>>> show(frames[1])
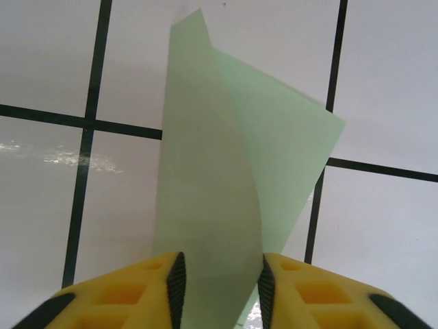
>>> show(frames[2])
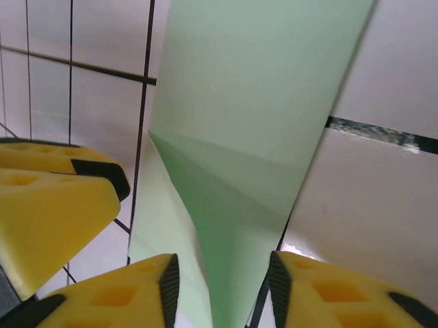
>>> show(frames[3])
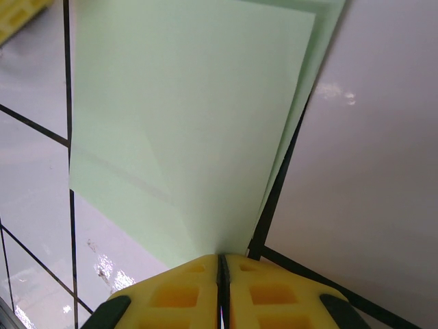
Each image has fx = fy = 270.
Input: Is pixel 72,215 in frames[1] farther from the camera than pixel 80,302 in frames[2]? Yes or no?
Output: yes
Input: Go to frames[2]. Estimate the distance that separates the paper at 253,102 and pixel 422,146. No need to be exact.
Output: 6 cm
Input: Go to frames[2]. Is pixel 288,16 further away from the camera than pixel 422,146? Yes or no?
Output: yes
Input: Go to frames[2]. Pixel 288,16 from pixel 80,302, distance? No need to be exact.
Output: 11 cm
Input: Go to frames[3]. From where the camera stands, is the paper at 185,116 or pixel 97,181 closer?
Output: the paper at 185,116
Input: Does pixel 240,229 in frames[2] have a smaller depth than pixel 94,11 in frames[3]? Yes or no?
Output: no
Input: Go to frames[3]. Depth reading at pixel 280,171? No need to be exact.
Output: 7 cm
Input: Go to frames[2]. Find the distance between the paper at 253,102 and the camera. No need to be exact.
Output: 11 cm
